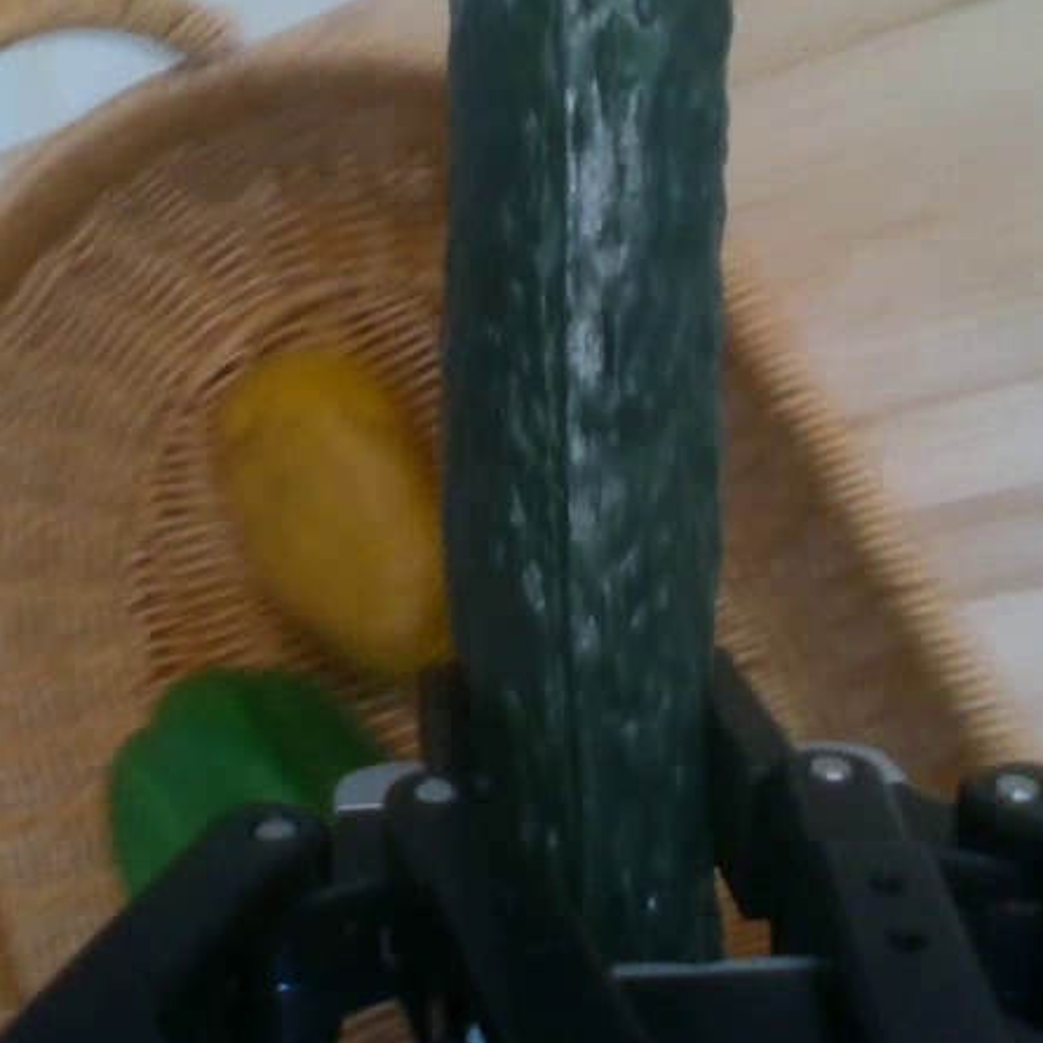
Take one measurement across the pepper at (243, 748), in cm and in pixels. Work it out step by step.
Real size ≈ 6.5 cm
Endpoints: (110, 809), (339, 706)
Size in the image = √((339 − 110)² + (809 − 706)²) = 251 px
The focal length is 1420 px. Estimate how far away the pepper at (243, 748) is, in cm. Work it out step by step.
Distance from the camera = focal length × real size / size in the image = 1420 × 6.5 / 251 = 36.8 cm
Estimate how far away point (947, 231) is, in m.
0.344
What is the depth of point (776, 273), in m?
0.360
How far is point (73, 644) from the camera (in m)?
0.424
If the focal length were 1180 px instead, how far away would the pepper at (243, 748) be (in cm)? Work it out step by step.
Distance from the camera = focal length × real size / size in the image = 1180 × 6.5 / 251 = 30.6 cm
